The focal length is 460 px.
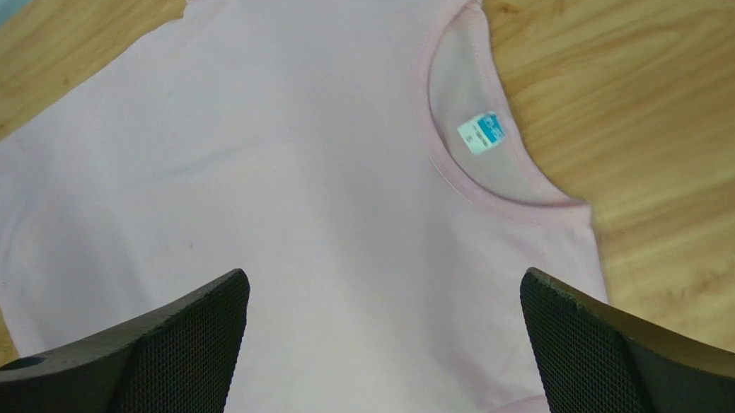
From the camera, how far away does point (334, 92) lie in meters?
0.384

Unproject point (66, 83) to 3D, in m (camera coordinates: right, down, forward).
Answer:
(-0.309, -0.126, 0.484)

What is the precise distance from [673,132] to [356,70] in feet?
0.782

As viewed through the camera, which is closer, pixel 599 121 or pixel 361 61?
pixel 599 121

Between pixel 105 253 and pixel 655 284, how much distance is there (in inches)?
19.48

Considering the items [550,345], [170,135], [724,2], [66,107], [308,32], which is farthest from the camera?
[66,107]

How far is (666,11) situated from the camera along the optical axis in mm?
301

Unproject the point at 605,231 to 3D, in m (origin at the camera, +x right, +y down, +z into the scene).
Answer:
(0.170, 0.018, 0.315)

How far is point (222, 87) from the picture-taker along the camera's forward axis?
42.1 cm

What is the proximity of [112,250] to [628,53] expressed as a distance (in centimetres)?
49.0

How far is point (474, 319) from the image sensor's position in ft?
1.141

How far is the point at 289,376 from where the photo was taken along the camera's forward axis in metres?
0.403

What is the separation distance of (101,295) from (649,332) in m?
0.512

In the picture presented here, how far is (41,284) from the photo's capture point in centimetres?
50.3

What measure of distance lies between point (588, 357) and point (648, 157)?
0.867 ft

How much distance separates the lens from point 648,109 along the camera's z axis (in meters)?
0.305

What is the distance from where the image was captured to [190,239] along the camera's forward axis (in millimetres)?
436

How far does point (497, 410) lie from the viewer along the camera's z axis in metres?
0.342

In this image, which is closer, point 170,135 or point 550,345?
point 550,345

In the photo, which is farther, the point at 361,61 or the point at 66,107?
the point at 66,107

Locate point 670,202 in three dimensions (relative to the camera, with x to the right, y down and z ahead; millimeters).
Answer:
(208, -3, 301)

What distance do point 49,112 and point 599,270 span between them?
549 millimetres

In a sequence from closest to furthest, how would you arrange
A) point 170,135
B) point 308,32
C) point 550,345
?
point 550,345, point 308,32, point 170,135
